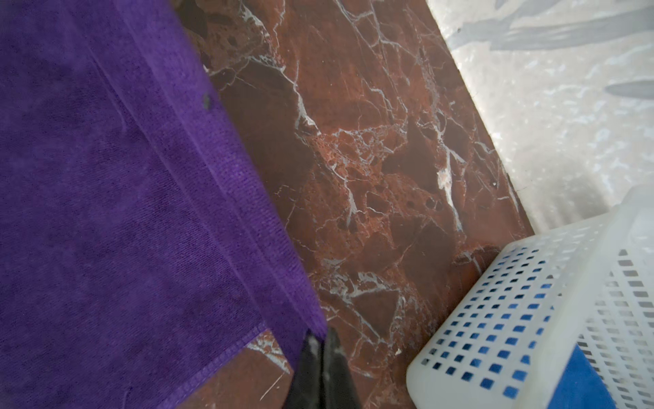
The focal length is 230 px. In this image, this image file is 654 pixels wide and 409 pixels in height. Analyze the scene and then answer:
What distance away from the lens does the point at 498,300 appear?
0.186 m

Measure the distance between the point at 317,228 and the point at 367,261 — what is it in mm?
53

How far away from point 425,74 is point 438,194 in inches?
5.10

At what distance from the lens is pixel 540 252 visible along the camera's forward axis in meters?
0.203

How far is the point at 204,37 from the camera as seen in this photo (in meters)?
0.178

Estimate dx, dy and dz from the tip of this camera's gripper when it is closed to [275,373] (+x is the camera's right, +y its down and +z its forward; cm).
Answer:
(-2.9, 5.9, 6.7)

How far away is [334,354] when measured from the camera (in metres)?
0.076

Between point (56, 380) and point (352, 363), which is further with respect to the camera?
point (352, 363)

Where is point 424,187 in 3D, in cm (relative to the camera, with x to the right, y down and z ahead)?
(10.9, -1.8, 23.6)

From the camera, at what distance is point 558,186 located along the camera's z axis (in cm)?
28.5

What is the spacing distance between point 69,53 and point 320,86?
0.539 ft

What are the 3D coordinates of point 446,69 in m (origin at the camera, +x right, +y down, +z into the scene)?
(0.153, -0.153, 0.275)

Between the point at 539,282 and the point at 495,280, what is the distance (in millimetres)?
42

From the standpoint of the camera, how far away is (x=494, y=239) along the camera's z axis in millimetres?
262

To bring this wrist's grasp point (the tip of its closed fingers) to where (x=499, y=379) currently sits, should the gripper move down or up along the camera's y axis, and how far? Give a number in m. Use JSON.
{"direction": "down", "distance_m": 0.039}

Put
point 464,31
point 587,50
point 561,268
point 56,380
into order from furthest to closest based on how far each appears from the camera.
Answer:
point 464,31
point 587,50
point 561,268
point 56,380

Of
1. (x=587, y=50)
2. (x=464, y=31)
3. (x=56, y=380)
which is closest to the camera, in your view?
(x=56, y=380)

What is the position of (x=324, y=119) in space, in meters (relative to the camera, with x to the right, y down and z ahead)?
(0.005, -0.072, 0.206)

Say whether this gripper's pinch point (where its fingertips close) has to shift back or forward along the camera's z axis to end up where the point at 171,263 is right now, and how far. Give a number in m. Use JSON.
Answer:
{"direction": "forward", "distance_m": 0.050}

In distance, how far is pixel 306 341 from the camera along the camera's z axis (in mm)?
83

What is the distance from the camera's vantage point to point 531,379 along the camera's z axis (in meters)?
0.110

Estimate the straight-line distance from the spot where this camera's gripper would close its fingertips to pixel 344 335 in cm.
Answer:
10.3

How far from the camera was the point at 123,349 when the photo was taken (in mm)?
132

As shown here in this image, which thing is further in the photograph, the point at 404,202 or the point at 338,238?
the point at 404,202

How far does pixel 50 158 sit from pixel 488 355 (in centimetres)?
28.1

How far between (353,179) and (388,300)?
0.105 meters

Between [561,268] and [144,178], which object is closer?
[144,178]
